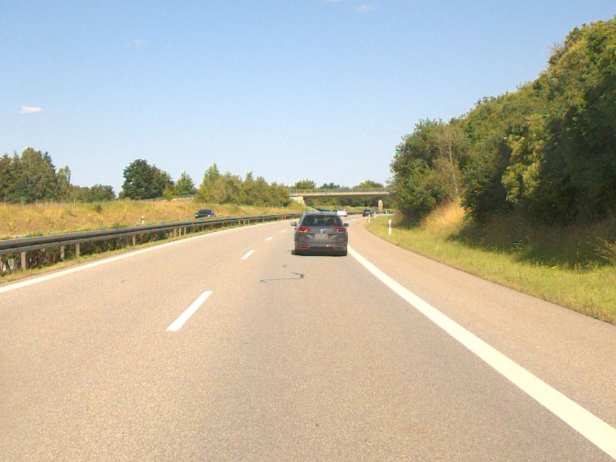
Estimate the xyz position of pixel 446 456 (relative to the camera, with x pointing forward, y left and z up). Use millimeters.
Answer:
(6309, -861, -1337)

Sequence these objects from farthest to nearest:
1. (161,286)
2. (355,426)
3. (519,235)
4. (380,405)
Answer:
1. (519,235)
2. (161,286)
3. (380,405)
4. (355,426)

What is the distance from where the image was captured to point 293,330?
1264 cm

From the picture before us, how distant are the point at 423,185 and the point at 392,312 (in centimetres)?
6032

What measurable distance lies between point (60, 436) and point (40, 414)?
723mm

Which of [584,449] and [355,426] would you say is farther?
[355,426]

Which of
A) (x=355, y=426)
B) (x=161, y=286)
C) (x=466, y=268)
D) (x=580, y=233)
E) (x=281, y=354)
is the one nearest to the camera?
(x=355, y=426)

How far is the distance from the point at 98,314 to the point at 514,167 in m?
25.3

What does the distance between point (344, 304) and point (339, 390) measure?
301 inches

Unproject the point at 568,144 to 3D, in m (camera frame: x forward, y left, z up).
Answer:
(32.15, -8.33, 2.63)

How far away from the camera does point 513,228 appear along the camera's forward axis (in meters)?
42.7

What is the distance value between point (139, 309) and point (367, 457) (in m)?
8.90

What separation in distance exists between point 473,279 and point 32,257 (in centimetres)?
1127

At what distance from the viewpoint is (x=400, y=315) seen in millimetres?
14609

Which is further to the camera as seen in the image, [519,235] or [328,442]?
[519,235]

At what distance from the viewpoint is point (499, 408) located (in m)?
7.80

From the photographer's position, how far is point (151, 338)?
456 inches

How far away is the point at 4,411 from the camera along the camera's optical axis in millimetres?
7414

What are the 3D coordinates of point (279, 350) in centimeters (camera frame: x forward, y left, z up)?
(1078, 30, -122)

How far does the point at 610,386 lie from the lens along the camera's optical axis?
895 centimetres

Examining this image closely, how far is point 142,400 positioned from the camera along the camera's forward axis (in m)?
7.90

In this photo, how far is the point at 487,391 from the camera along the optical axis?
8.64m
